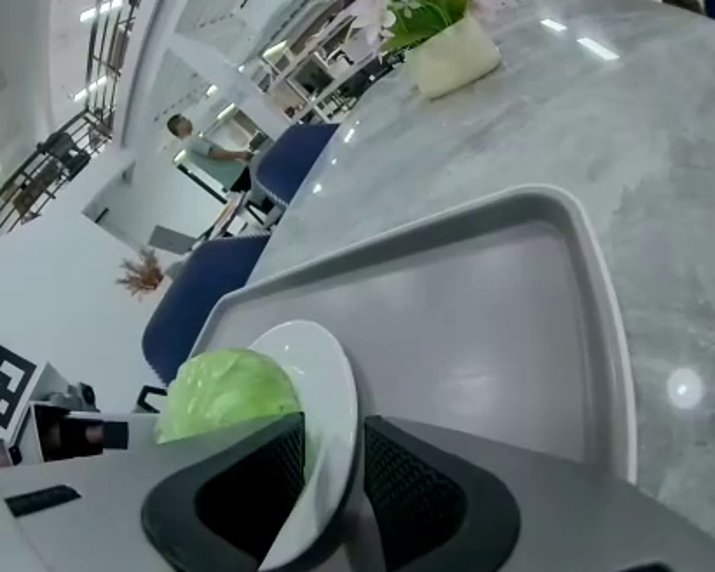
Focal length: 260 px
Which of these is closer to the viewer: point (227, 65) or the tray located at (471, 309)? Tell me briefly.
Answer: The tray located at (471, 309) is closer.
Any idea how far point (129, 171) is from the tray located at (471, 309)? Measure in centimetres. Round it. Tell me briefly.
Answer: Roughly 529 centimetres in a straight line.
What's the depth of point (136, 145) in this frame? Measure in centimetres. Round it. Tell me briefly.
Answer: Somewhere near 312 centimetres.
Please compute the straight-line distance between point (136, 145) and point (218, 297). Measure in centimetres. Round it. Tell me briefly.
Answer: That's roughly 480 centimetres.
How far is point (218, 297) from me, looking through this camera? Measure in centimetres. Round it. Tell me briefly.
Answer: The depth is 46 centimetres.
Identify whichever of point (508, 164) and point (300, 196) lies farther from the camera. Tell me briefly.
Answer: The more distant is point (300, 196).
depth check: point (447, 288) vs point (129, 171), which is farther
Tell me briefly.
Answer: Probably point (129, 171).
